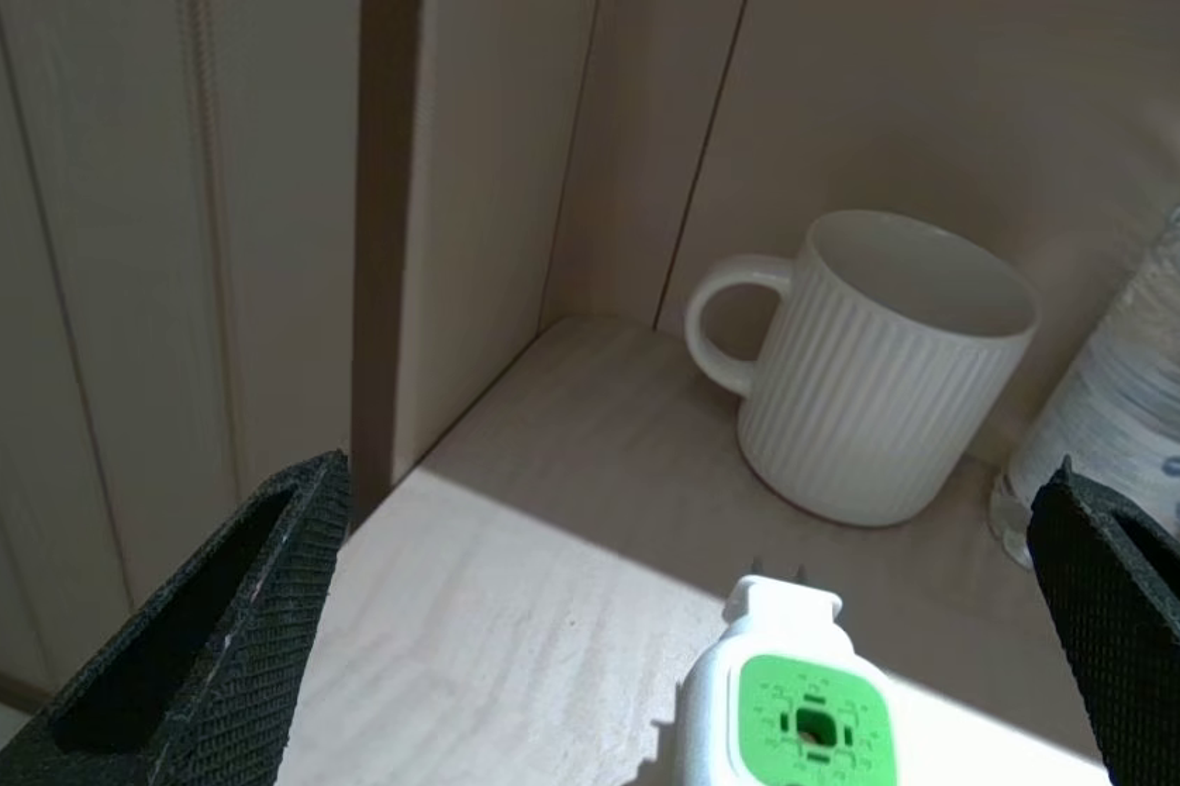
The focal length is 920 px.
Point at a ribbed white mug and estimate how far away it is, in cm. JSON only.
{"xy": [903, 326], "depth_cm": 30.2}
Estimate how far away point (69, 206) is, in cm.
54.5
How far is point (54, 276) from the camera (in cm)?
58.6
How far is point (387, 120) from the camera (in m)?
0.242
